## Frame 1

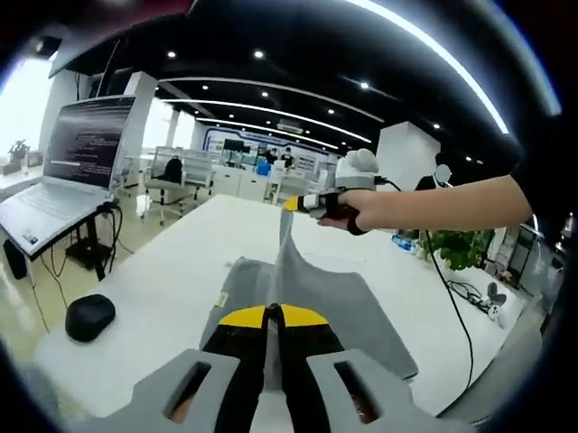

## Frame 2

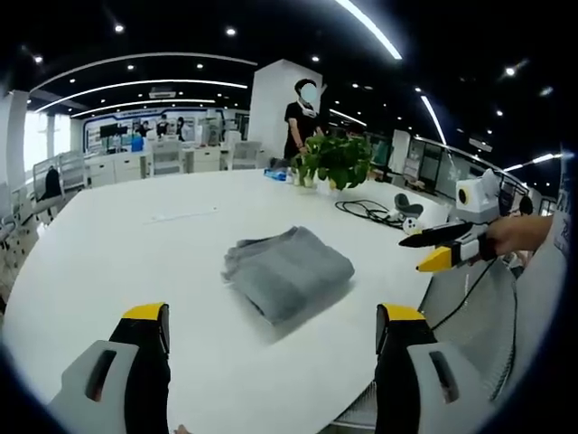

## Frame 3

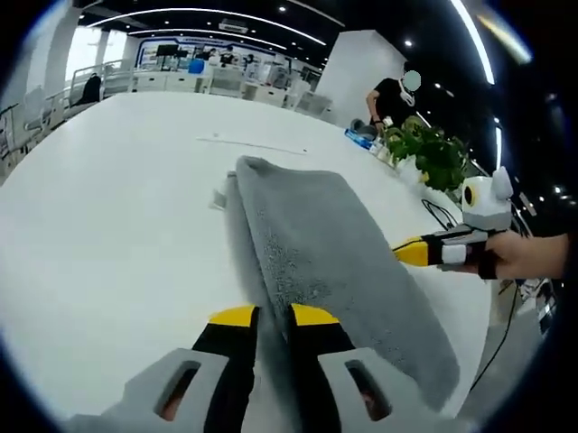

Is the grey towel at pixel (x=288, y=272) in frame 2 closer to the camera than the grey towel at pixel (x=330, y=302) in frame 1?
Yes
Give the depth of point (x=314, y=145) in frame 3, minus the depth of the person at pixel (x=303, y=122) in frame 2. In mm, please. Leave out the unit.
-1179
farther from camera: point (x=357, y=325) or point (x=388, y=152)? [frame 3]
point (x=388, y=152)
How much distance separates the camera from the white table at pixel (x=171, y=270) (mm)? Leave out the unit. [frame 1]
343
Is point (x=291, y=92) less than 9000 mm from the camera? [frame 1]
Yes
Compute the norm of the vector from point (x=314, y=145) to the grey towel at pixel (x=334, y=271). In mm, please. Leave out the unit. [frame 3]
420
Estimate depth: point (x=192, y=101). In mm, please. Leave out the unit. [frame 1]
4593
